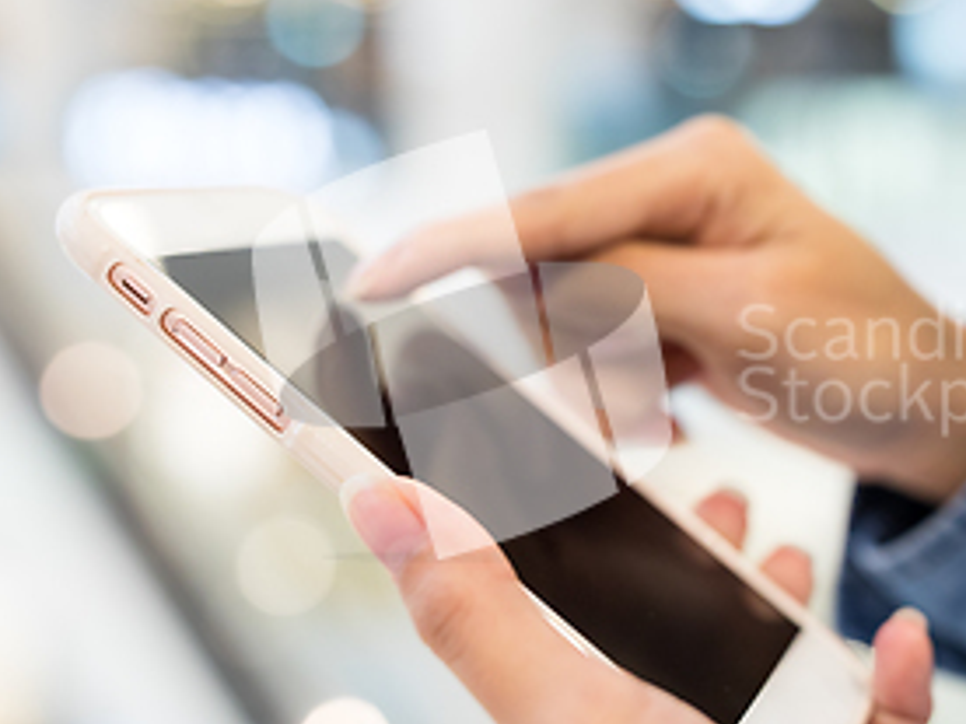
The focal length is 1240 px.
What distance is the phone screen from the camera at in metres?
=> 0.178
